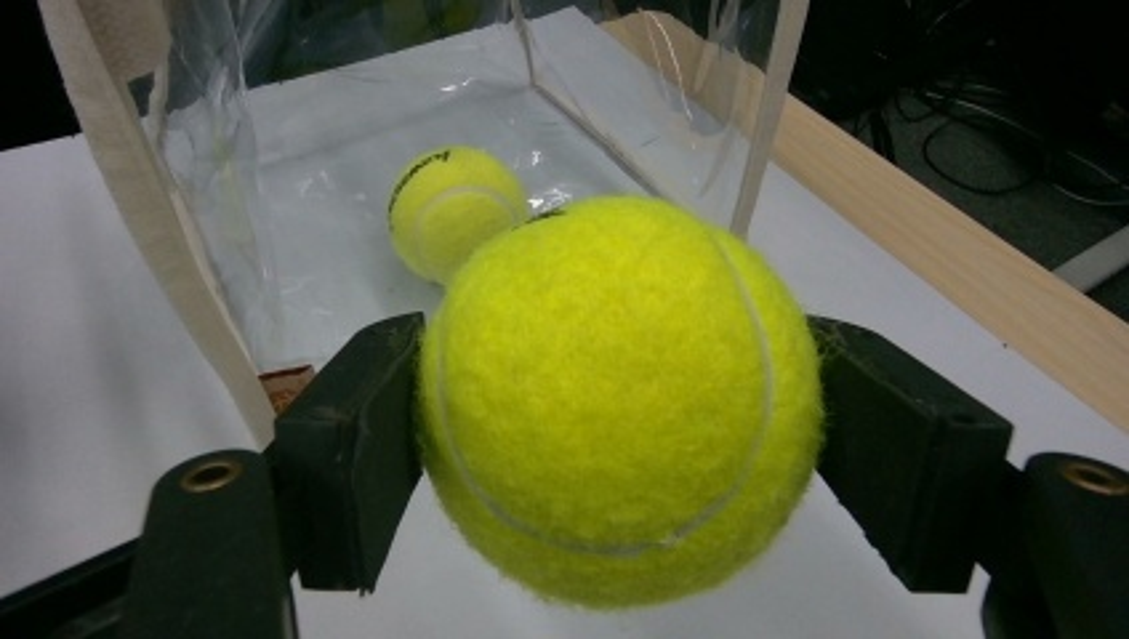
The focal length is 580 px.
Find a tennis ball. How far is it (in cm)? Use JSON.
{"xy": [621, 408], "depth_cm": 5.8}
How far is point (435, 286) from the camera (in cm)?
29.6
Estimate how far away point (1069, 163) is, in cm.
140.7
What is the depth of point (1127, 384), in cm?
29.6
